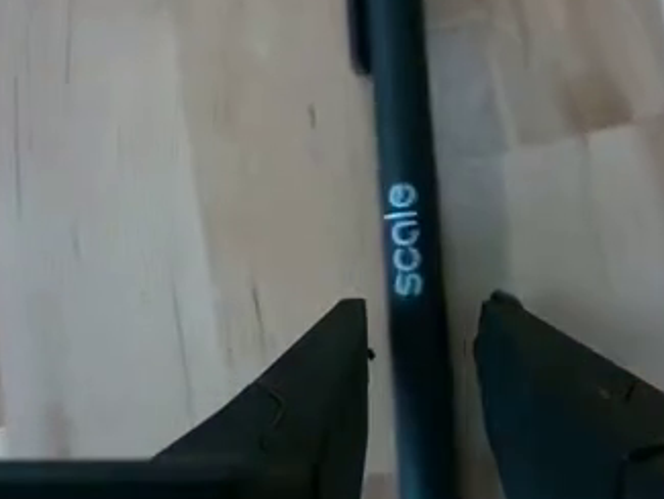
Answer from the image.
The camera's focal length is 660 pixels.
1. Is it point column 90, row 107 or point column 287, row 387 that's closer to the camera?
Point column 287, row 387 is nearer the lens.
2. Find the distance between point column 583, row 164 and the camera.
About 107 mm.
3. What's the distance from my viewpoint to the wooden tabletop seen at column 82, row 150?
126 mm, roughly.
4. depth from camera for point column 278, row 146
About 118 mm from the camera.
